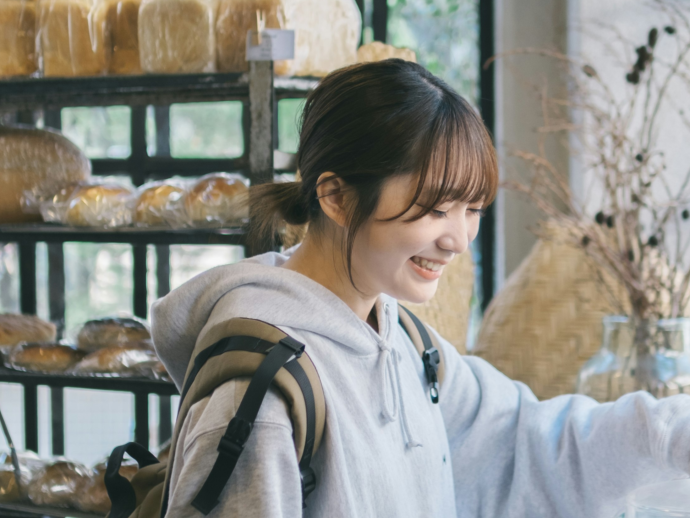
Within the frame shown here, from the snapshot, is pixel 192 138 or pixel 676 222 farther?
pixel 192 138

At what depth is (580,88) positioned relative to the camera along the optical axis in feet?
8.03

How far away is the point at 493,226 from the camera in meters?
2.93

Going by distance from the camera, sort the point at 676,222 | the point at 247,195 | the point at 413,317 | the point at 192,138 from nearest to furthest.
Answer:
1. the point at 413,317
2. the point at 247,195
3. the point at 676,222
4. the point at 192,138

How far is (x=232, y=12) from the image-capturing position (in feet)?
6.79

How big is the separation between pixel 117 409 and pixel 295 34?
5.14 feet

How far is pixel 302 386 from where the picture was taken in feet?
3.73

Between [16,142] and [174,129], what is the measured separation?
2.35ft

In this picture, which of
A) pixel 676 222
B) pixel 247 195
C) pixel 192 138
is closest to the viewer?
pixel 247 195

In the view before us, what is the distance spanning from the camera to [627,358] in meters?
1.70

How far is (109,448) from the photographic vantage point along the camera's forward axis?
123 inches

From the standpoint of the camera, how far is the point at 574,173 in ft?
8.75

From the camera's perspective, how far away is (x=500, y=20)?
2838 millimetres

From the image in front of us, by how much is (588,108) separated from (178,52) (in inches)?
33.5

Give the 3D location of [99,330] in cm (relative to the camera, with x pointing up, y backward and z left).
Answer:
(-16, -237, 57)

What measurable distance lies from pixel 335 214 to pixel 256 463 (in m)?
0.33

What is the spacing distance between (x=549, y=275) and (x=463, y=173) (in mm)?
1070

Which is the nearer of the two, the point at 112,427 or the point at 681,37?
the point at 681,37

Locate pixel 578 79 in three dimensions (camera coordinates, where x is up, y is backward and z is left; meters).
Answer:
(0.48, -2.65, -0.62)

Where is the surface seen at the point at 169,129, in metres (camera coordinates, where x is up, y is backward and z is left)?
(0.39, -3.07, 0.53)

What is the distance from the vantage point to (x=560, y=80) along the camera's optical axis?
2.76 m

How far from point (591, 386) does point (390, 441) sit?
0.58 m

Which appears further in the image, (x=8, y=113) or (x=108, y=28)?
(x=8, y=113)
